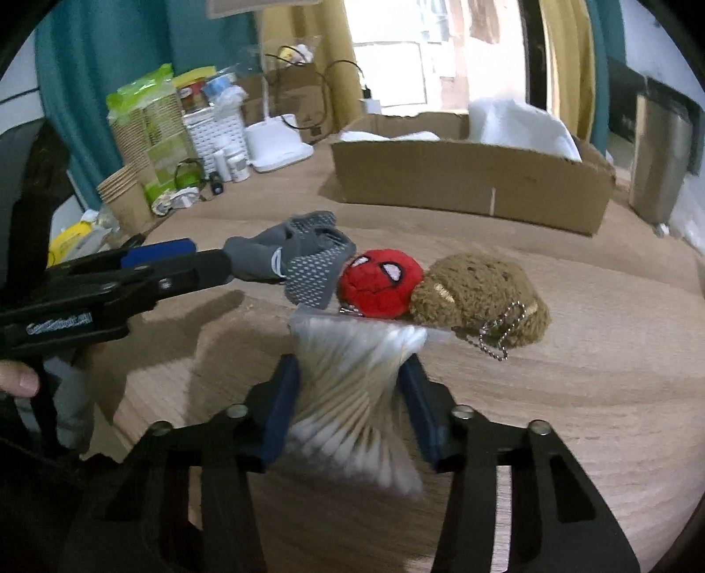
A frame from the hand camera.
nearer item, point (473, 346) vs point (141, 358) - Point (473, 346).
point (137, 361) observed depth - 16.6 centimeters.
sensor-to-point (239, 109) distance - 38.1 centimeters.
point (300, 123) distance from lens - 46.5 centimeters.
